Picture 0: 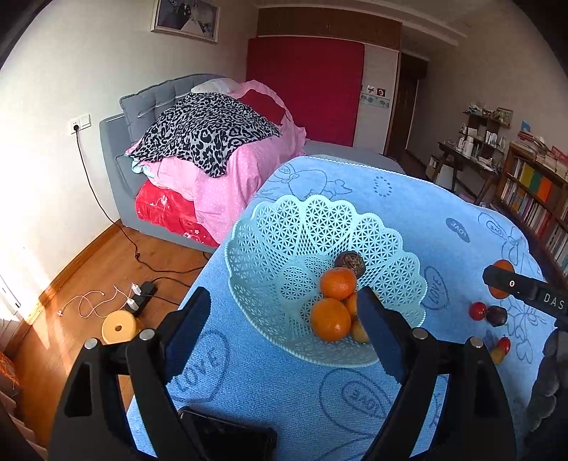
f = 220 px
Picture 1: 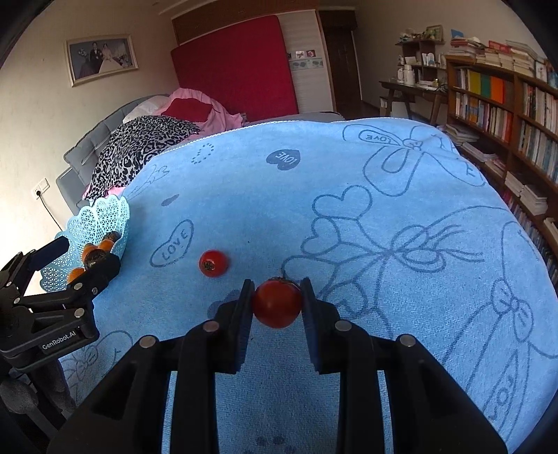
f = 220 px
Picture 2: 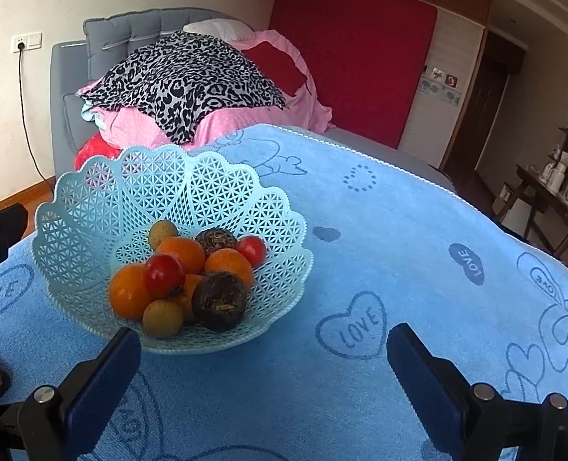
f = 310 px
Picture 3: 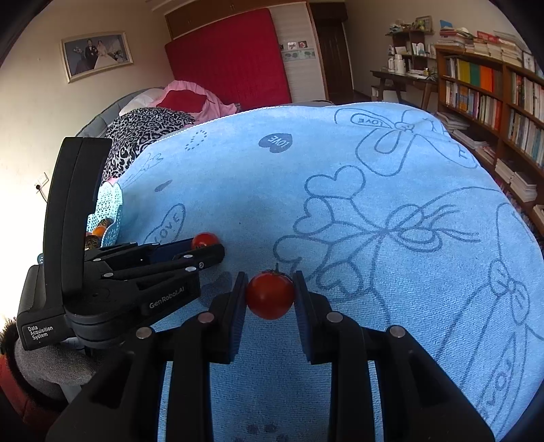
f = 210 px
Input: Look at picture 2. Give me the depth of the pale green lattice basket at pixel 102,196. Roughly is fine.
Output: 25 centimetres
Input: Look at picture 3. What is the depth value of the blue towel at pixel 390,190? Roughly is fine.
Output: 21 centimetres
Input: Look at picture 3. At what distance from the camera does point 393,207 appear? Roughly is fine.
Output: 19 centimetres
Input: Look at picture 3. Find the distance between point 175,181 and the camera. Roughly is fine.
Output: 34 centimetres
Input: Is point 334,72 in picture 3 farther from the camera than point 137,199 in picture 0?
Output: yes
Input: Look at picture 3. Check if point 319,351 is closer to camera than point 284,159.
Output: yes
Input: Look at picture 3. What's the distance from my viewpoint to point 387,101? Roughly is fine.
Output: 222 centimetres
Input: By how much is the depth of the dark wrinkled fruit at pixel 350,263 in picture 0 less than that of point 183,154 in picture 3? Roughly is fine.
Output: 17 centimetres
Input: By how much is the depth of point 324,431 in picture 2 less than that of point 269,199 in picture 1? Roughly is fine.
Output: 12 centimetres
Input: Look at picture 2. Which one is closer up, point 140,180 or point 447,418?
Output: point 447,418
